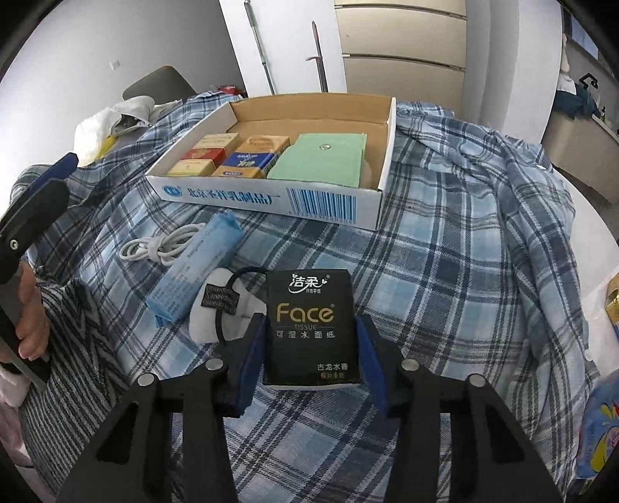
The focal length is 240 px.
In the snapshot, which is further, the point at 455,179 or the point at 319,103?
the point at 319,103

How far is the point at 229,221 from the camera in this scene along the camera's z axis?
143 mm

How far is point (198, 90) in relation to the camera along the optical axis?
2.25 metres

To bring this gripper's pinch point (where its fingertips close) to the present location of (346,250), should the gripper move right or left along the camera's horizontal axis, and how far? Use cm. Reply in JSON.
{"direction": "right", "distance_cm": 2.5}

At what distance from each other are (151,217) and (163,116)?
0.40 meters

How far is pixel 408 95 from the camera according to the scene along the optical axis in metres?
0.78

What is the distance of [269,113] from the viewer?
29.0cm

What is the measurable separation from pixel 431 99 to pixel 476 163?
0.88 meters

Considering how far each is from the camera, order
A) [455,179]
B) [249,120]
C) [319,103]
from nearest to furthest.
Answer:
[455,179] < [319,103] < [249,120]

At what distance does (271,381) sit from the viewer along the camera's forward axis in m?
0.10

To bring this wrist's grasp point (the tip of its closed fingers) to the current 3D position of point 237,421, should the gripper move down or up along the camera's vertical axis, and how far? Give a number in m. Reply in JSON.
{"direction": "down", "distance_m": 0.058}

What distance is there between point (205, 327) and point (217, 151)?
0.644 feet

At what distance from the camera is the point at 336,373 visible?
0.336 feet

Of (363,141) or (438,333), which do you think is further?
(363,141)

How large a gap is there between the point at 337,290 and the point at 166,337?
0.13 metres

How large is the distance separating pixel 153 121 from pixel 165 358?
522mm

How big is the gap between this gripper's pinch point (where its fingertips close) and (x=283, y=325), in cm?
2.0

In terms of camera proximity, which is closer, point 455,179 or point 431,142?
point 455,179

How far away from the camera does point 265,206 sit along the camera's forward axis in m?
0.19

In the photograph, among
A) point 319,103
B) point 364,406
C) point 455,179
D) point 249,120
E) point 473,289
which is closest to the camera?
point 364,406

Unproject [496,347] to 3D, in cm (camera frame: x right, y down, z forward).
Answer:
(11.5, 5.5, 10.4)

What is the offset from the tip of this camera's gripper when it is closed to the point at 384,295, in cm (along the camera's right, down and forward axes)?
(4.6, -1.4, 1.2)

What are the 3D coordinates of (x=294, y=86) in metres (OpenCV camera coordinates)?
(-0.098, -1.220, 1.373)

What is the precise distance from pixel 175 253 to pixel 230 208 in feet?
0.22

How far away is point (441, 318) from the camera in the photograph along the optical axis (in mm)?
126

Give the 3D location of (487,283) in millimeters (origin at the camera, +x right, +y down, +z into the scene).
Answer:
(123, 18, 130)

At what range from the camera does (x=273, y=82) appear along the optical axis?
1386 millimetres
